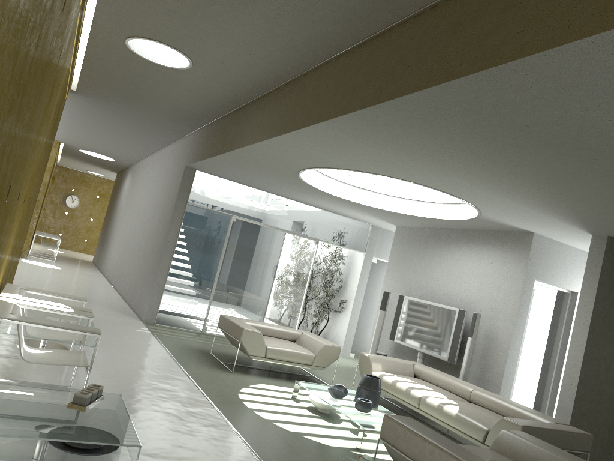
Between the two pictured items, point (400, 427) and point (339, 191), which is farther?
point (339, 191)

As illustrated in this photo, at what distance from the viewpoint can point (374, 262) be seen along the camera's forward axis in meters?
11.0

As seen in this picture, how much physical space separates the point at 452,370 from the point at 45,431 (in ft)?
20.4

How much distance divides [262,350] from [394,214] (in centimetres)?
325

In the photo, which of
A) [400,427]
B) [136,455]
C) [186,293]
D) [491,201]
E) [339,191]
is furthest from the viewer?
[186,293]

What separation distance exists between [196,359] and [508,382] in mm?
4108

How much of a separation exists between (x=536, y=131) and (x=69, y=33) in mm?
3448

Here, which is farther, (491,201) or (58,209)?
(58,209)

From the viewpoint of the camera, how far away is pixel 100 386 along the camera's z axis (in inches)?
137

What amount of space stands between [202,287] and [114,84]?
3652mm

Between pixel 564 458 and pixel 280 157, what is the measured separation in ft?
13.8

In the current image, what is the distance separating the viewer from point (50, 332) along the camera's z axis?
4740 mm

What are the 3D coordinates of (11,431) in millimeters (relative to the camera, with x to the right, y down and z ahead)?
(-1481, 1006, 2668)

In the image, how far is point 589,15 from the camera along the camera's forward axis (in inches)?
91.4

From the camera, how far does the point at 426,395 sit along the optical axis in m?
6.09

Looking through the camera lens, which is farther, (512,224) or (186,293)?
(186,293)

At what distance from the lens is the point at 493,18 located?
2888mm

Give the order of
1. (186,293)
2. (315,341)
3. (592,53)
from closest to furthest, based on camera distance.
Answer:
1. (592,53)
2. (315,341)
3. (186,293)

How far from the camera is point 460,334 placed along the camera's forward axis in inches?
297

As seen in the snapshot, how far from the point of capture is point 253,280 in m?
9.60

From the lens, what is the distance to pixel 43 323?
360cm

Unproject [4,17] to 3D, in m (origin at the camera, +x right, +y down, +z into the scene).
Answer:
(-0.68, -0.48, 1.19)

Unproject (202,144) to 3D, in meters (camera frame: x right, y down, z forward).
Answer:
(-1.62, -1.34, 8.29)
